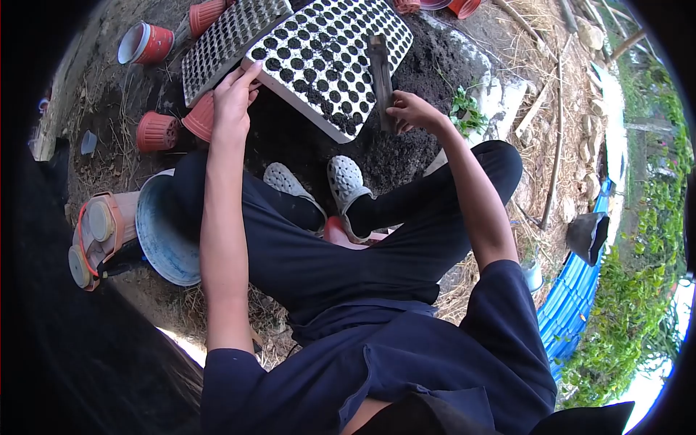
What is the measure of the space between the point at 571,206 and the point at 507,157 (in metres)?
1.16

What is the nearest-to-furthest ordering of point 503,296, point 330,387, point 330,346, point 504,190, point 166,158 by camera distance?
point 330,387, point 503,296, point 330,346, point 504,190, point 166,158

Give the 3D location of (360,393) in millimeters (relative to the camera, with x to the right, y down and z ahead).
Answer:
(0, 178, 184)

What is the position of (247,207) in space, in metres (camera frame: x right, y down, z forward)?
(-0.195, -0.028, 0.353)

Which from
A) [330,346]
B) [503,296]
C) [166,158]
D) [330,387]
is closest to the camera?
[330,387]

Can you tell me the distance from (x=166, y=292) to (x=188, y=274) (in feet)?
1.71

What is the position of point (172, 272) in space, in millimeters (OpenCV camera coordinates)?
(-531, 139, 455)

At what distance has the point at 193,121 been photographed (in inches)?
20.01

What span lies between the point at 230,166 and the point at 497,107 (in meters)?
0.99

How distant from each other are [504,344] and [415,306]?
0.818 feet

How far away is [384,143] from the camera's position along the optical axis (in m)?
0.68

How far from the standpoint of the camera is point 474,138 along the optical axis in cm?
69.7

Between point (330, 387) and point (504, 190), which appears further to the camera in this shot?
point (504, 190)

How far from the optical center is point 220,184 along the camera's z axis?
0.859ft

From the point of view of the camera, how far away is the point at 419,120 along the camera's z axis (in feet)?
1.29

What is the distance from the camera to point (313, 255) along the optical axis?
0.40 m

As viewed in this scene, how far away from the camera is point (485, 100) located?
0.69 m

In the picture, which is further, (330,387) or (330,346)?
(330,346)

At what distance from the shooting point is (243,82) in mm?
251

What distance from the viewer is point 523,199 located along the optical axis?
2.837 feet

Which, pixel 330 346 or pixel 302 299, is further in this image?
pixel 302 299

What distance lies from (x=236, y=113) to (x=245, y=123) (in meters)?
0.03

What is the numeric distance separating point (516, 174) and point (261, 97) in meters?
0.78
